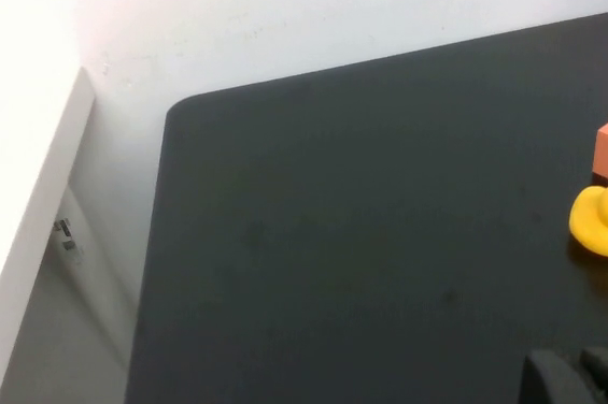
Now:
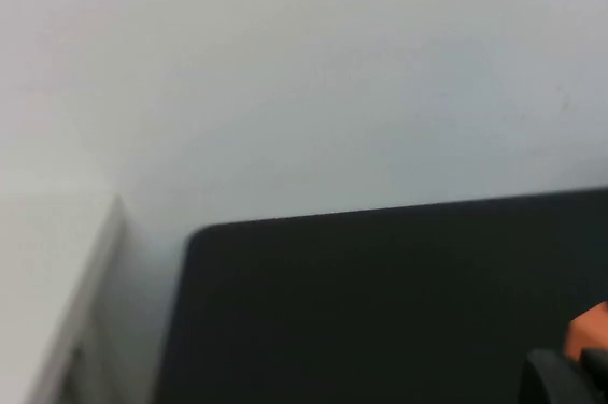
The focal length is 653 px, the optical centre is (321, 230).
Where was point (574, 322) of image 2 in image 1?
[601, 131]
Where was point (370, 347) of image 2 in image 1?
[372, 191]
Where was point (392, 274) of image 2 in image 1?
[391, 118]
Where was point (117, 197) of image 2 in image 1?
[82, 71]
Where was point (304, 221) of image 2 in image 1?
[291, 78]
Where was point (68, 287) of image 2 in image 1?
[35, 159]
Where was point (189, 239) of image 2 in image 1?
[171, 112]
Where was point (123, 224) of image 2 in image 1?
[92, 100]
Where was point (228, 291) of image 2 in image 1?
[214, 154]
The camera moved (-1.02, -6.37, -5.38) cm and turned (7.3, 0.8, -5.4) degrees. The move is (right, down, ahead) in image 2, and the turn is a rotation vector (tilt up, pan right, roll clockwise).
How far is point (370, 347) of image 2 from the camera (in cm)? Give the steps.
In image 1: (372, 191)
Lens distortion: small
Corrected for the turn = (372, 191) rotated by (-7.3, -0.8, 5.4) degrees = (362, 279)
Shift in y = 279 - 347 = -68 px
Pixels from centre = 279 - 230 = 49 px
Depth = (focal length * move down - pixels from centre * move ahead) / shift = (653 * (-6.37) - 49 * (-5.38)) / (-68) = (-4159.61 - (-263.62)) / (-68) = -3895.99 / (-68) = 57.3 cm
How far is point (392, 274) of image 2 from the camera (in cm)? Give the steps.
In image 1: (391, 118)
Lens distortion: small
Corrected for the turn = (391, 118) rotated by (-7.3, -0.8, 5.4) degrees = (387, 209)
Shift in y = 209 - 274 = -65 px
Pixels from centre = 209 - 230 = -21 px
Depth = (focal length * move down - pixels from centre * move ahead) / shift = (653 * (-6.37) - (-21) * (-5.38)) / (-65) = (-4159.61 - 112.98) / (-65) = -4272.59 / (-65) = 65.7 cm
